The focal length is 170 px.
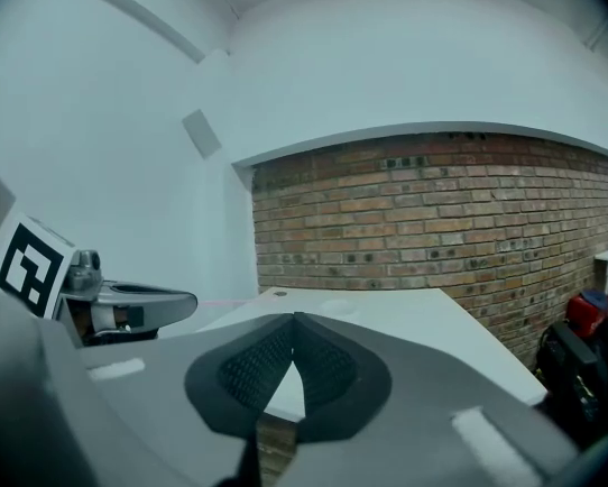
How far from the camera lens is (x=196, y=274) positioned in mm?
707

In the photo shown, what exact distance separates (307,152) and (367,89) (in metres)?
0.400

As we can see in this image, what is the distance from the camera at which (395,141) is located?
0.651 m

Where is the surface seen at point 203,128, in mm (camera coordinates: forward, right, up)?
(632, -476, 548)

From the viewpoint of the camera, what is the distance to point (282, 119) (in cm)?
66.0

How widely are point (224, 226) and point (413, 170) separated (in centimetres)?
88.8

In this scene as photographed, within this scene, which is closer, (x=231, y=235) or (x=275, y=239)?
(x=231, y=235)

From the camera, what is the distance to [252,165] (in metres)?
0.894

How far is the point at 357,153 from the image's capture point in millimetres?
712

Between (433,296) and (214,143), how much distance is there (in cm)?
118.0

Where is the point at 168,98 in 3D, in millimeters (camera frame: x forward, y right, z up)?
(513, -650, 702)

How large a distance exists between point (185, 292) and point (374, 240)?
709 mm

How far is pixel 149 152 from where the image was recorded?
0.492 m

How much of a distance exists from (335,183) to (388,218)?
0.284 meters

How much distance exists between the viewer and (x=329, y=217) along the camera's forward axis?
0.774 metres

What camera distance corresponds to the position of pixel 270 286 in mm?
892

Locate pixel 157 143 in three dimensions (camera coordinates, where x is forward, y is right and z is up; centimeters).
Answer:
(51.6, -63.2, 43.2)

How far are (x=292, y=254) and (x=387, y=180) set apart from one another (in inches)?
22.23

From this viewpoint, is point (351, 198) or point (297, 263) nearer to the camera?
point (351, 198)

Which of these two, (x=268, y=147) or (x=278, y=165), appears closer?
(x=268, y=147)

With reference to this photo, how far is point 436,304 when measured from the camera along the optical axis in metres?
0.490
